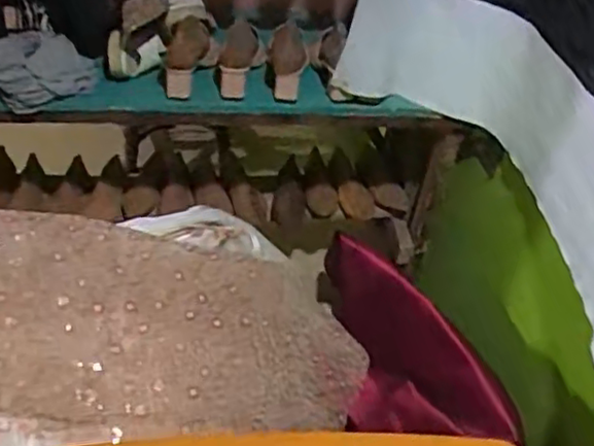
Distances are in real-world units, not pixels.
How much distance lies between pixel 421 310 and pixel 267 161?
3.836 feet

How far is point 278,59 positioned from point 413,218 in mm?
553

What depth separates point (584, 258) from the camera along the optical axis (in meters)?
1.068

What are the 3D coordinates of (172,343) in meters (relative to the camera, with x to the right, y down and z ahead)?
(-0.157, 0.152, 0.899)

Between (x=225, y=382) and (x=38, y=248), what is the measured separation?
0.291 m

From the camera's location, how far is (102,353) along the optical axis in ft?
2.771

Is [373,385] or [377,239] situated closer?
[373,385]

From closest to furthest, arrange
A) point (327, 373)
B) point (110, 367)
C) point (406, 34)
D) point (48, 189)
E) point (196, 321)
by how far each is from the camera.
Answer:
point (110, 367)
point (196, 321)
point (327, 373)
point (406, 34)
point (48, 189)

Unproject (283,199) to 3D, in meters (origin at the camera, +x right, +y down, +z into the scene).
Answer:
(-0.034, -0.060, 1.789)

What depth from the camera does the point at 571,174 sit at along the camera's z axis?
1130mm

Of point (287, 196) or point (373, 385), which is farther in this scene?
point (287, 196)

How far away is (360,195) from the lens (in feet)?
5.756

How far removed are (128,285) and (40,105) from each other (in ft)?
1.793

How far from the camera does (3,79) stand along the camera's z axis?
1.273 m

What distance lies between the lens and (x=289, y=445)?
689 mm

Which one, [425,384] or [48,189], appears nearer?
[425,384]

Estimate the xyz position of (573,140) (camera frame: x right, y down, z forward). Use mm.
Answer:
(441, -131, 1126)

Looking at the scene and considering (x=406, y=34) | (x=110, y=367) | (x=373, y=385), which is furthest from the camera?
(x=406, y=34)

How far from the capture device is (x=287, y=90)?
140.1 centimetres

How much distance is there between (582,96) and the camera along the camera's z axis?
1.140 m

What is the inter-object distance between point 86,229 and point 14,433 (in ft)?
0.884

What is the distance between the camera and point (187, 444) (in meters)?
0.670

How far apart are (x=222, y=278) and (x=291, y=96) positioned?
0.539m
